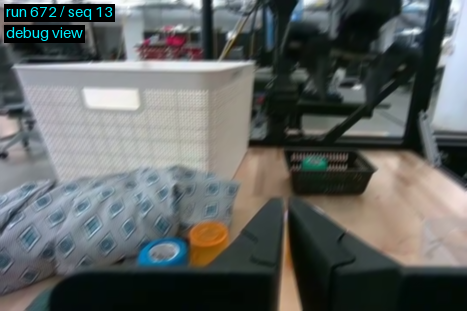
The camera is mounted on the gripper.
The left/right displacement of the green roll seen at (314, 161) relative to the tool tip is 89 mm right.
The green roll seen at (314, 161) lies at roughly 523 mm from the camera.
